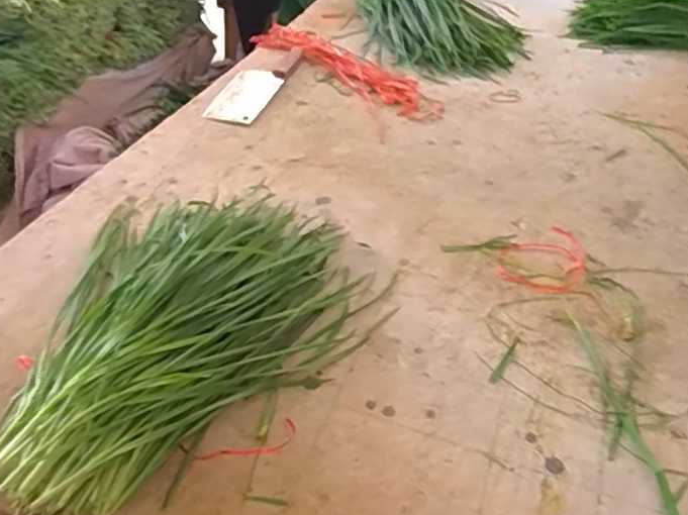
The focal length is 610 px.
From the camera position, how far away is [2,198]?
1.403 m

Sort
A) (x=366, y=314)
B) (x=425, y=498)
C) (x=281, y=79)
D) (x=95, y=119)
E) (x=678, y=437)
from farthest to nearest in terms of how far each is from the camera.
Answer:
(x=95, y=119)
(x=281, y=79)
(x=366, y=314)
(x=678, y=437)
(x=425, y=498)

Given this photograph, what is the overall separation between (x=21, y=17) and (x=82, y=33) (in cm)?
19.7

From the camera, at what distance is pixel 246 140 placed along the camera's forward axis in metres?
0.975

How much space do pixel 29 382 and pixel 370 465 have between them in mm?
323

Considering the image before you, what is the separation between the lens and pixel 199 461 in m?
0.531

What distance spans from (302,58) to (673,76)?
71.1 centimetres

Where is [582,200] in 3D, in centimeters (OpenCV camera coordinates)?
(34.3, -8.1, 89.5)

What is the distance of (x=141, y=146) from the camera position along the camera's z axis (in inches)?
36.24

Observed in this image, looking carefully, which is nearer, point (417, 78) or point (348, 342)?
point (348, 342)

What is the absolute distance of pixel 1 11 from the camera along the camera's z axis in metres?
1.249

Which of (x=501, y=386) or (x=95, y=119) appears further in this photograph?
(x=95, y=119)

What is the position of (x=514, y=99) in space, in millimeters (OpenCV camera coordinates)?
(314, -289, 1151)

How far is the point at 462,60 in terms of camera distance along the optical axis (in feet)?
3.991

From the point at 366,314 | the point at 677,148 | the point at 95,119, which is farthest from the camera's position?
the point at 95,119

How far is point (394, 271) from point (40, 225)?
449 millimetres

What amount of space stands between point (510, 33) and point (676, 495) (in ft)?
3.558

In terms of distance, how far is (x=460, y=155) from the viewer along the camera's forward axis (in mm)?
986

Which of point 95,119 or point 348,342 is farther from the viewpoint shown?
point 95,119

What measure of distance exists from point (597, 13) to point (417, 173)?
0.719m

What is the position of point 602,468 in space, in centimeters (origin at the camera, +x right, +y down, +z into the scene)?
(23.6, 19.2, 55.3)

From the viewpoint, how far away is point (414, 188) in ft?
2.975

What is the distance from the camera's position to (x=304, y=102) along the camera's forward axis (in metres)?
1.086
